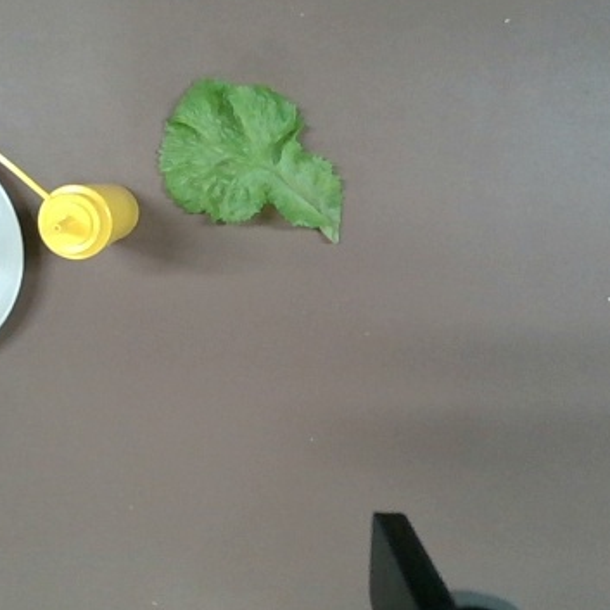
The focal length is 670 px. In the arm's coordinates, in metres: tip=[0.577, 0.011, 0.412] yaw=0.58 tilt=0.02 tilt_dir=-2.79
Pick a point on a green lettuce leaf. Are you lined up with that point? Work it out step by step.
Green lettuce leaf: at (234, 159)
Spot straight below the gripper: (218, 300)
Error right in the picture ≈ 0.015 m
Error up in the picture ≈ 0.118 m
Picture right, in the arm's axes = (cos(yaw), sin(yaw)) = (cos(0.58), sin(0.58)) = (0.836, 0.548)
Picture up, in the arm's axes = (-sin(yaw), cos(yaw)) = (-0.548, 0.836)
Move = error right × picture right + error up × picture up = 0.015 × (0.836, 0.548) + 0.118 × (-0.548, 0.836) = (-0.052, 0.107) m
Goal = tip + move = (0.577, 0.011) + (-0.052, 0.107) = (0.525, 0.118) m
Distance to move = √((-0.052)² + 0.107²) = 0.119 m
Lined up (within 0.02 m)? 0.119 ≥ 0.02, so no
